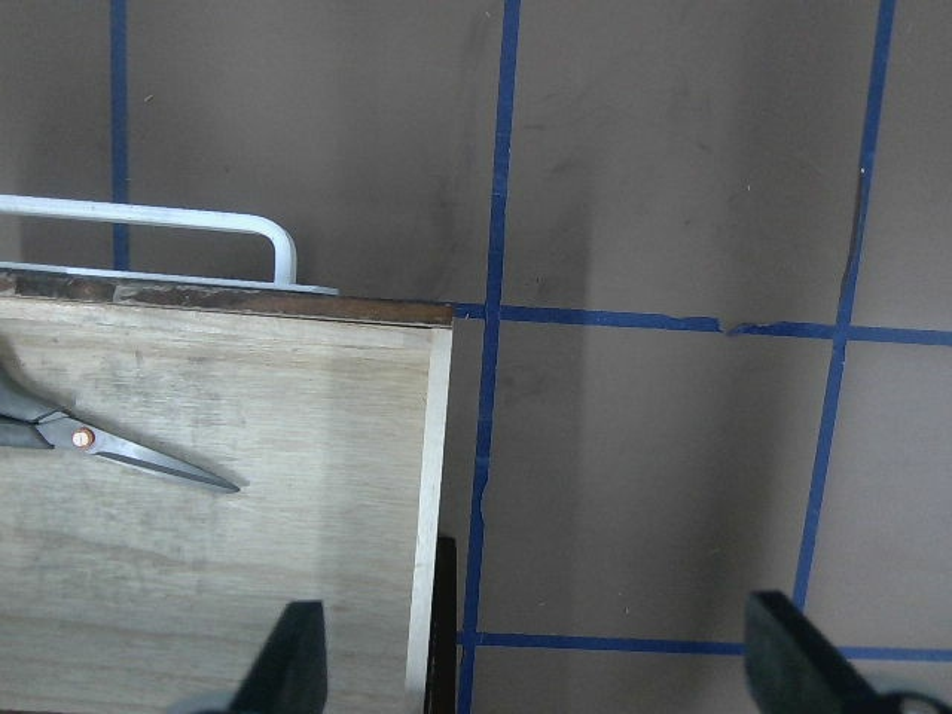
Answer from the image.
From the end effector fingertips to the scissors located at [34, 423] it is 11.7in.
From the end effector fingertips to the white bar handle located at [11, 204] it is 11.5in.
